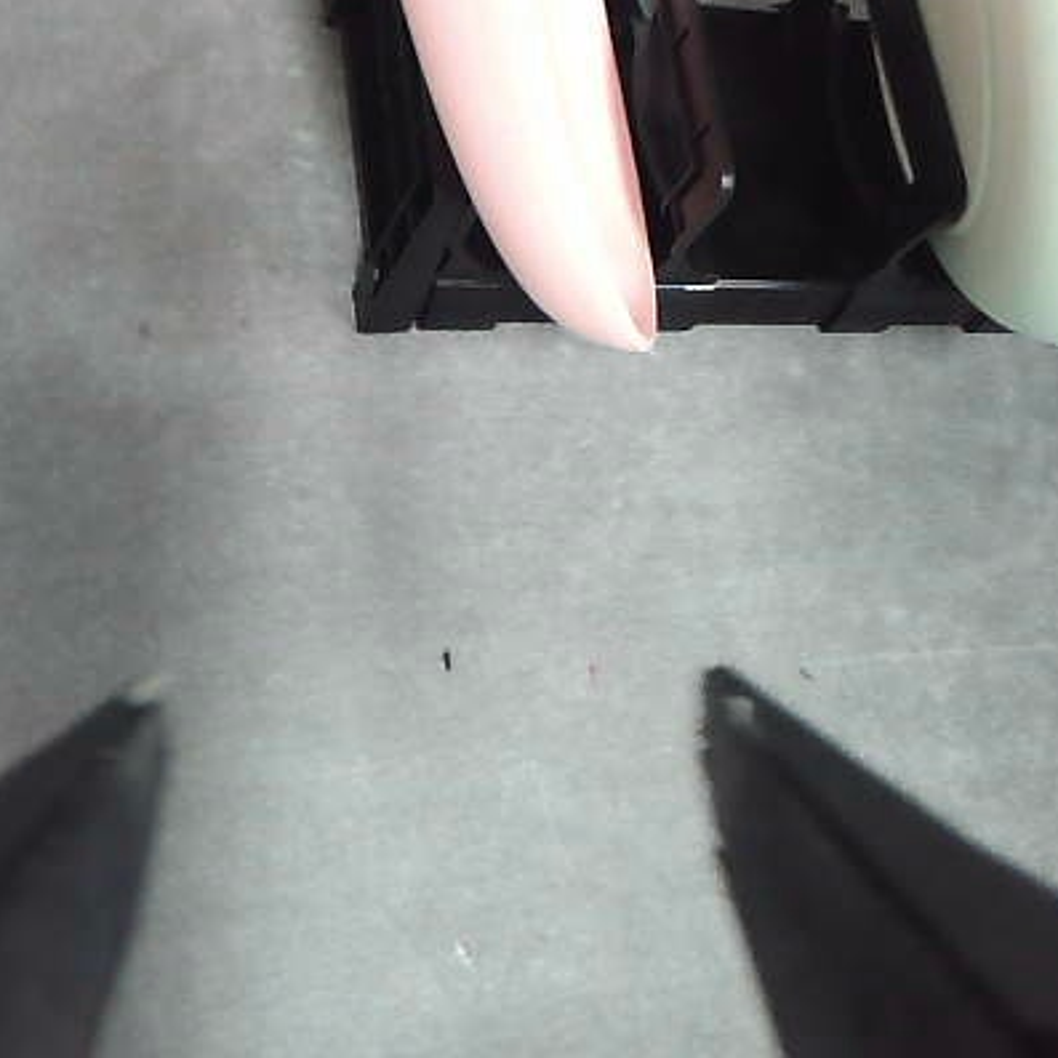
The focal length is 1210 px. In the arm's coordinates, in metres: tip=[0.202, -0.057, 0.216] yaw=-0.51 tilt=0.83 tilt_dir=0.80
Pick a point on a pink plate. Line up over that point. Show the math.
Pink plate: pixel (510, 46)
Spot straight below the gripper: (222, 871)
Gap right in the picture ≈ 0.027 m
Gap up in the picture ≈ 0.134 m
Picture right, in the arm's axes = (cos(yaw), sin(yaw)) = (cos(-0.51), sin(-0.51)) = (0.873, -0.488)
Picture up, in the arm's axes = (-sin(yaw), cos(yaw)) = (0.488, 0.873)
Move = gap right × picture right + gap up × picture up = 0.027 × (0.873, -0.488) + 0.134 × (0.488, 0.873) = (0.089, 0.104) m
New position = tip + move = (0.202, -0.057) + (0.089, 0.104) = (0.291, 0.047) m
Distance to move = √(0.089² + 0.104²) = 0.137 m
Lined up before moving (within 0.02 m)? 0.137 ≥ 0.02, so no
